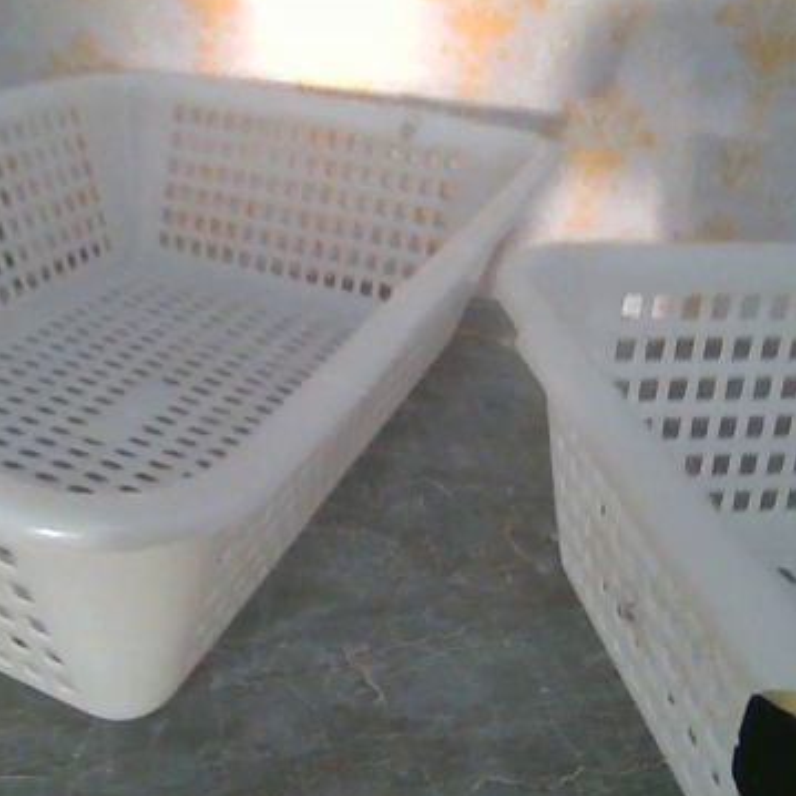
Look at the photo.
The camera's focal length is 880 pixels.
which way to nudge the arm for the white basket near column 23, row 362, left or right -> Easy: left.
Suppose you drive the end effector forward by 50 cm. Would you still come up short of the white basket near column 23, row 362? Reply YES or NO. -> NO
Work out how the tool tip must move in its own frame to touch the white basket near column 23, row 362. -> It's 12.8 cm to the left, 7.9 cm down and 30.0 cm forward.
